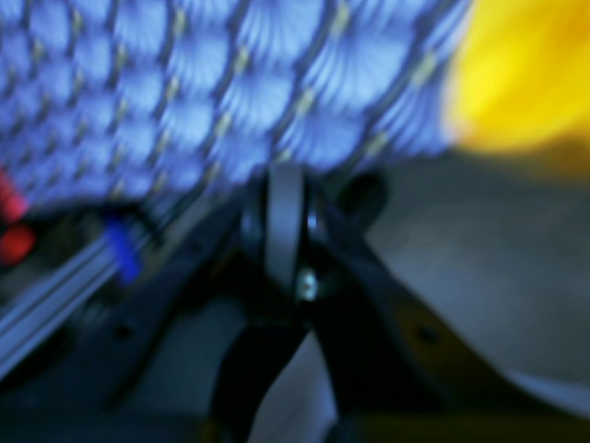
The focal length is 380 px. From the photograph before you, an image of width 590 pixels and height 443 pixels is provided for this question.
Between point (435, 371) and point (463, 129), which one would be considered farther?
point (463, 129)

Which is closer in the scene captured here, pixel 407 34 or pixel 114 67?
pixel 407 34

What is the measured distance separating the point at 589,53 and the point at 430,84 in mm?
35

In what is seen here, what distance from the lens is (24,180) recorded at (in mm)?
264

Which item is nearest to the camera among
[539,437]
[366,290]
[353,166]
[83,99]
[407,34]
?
[539,437]

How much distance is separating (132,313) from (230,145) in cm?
9.9

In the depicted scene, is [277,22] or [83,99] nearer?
[277,22]

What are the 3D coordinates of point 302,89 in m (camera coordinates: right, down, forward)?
(0.002, -0.044, 0.127)

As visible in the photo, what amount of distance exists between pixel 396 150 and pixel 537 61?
43mm

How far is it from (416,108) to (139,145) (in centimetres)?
13.1

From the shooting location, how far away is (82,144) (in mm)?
204

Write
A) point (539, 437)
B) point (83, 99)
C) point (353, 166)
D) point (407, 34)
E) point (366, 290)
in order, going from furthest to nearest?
point (83, 99) → point (353, 166) → point (407, 34) → point (366, 290) → point (539, 437)

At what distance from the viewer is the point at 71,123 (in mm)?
197

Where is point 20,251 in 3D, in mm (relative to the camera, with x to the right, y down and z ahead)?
(-230, 25, 306)

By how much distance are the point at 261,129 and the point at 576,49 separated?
94 mm

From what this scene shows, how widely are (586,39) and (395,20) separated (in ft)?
0.144

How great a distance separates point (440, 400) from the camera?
0.181 ft

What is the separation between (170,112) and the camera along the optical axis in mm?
160

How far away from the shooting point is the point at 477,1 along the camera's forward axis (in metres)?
0.094

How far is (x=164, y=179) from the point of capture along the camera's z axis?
7.44 inches

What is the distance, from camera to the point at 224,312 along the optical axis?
0.289ft

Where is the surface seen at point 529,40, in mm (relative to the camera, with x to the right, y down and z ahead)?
(57, -44, 94)

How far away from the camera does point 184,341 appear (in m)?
0.071
